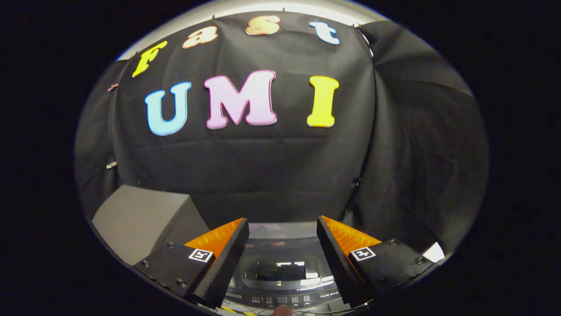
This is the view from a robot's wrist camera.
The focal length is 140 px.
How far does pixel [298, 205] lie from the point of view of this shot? approx. 89.2 cm
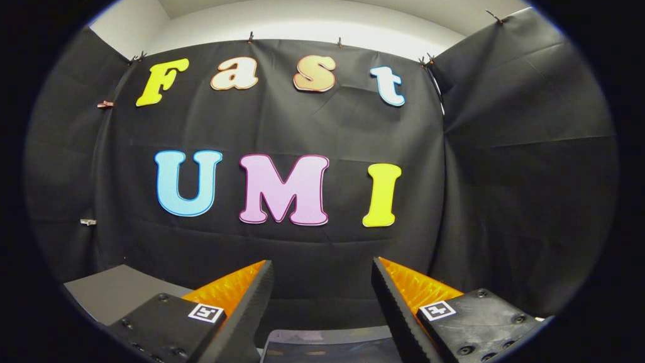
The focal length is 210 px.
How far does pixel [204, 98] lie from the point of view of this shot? approx. 77.1 cm
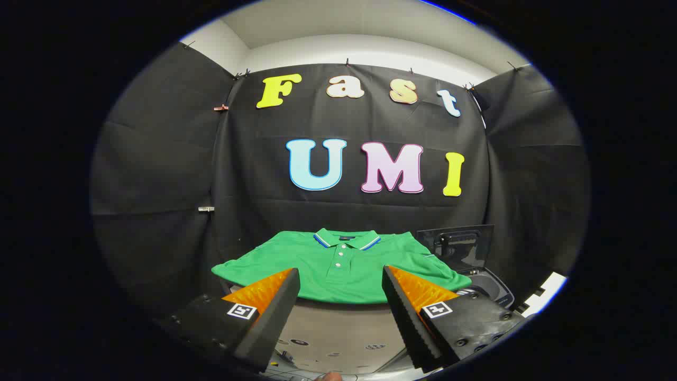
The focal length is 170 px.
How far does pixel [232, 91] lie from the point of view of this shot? approx. 82.1 cm
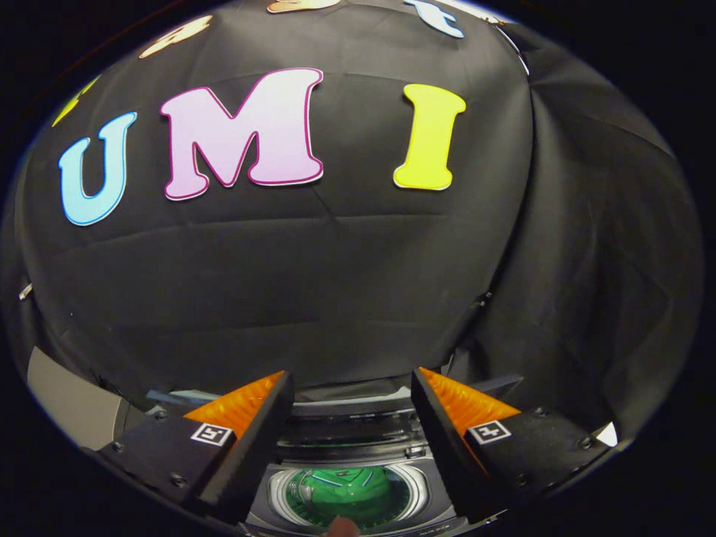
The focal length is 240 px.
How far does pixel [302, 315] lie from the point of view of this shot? approx. 64.7 cm
